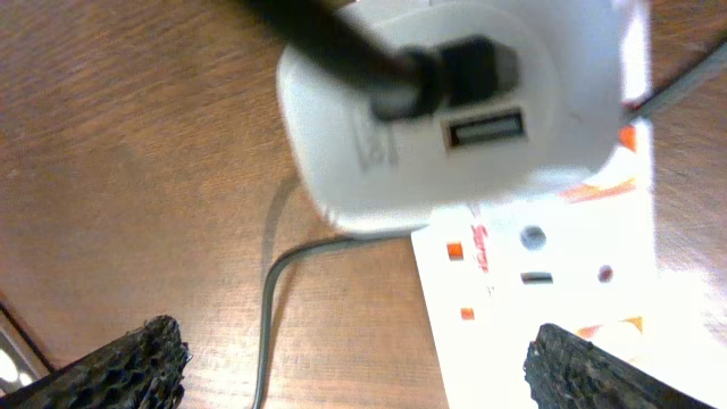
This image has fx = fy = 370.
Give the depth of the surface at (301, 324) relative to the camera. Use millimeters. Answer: 181 millimeters
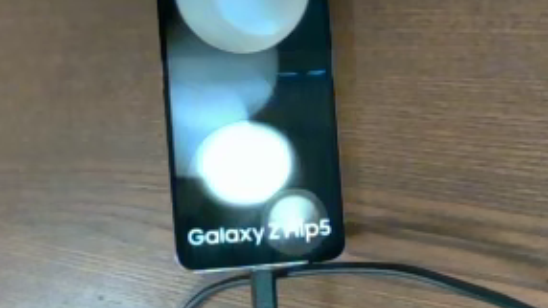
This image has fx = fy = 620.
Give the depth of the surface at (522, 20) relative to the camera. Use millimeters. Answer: 229 millimeters
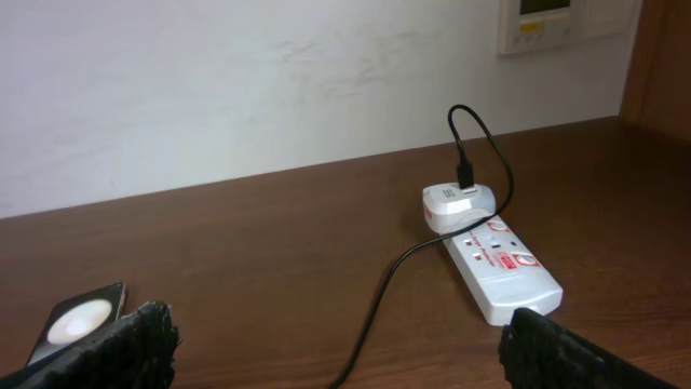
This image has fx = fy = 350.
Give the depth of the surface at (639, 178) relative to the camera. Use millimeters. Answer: 446 millimeters
